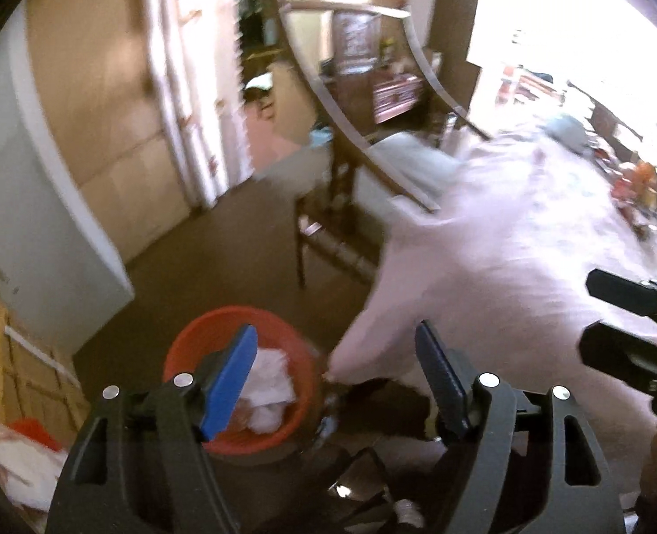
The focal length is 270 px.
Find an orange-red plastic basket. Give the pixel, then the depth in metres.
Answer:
(301, 408), 0.305 metres

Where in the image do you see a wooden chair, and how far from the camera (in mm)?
(336,221), 667 mm

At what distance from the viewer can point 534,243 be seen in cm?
20.4

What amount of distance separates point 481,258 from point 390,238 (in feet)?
0.357

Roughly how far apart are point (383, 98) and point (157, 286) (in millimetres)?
1722

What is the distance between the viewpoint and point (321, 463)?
669mm

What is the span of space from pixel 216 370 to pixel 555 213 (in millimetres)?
386

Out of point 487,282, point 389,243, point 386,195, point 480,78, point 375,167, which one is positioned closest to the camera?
point 487,282

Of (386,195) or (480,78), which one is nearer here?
(386,195)

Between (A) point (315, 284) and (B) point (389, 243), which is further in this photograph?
(A) point (315, 284)

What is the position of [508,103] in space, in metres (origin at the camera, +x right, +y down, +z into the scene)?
(2.635, -2.371, 2.764)

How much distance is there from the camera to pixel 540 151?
33.4 cm

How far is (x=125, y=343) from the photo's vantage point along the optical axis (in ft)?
2.821

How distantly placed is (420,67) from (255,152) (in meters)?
1.502

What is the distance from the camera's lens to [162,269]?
3.726 ft

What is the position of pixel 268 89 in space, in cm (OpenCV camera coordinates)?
(-61.0, -174.9, 222.2)

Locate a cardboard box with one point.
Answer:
[20,370]

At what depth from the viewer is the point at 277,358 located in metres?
0.385

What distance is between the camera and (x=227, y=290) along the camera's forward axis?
1083 mm

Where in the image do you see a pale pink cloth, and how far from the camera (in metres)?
(511, 261), 0.188 metres

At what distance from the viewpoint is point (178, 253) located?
120.8 cm
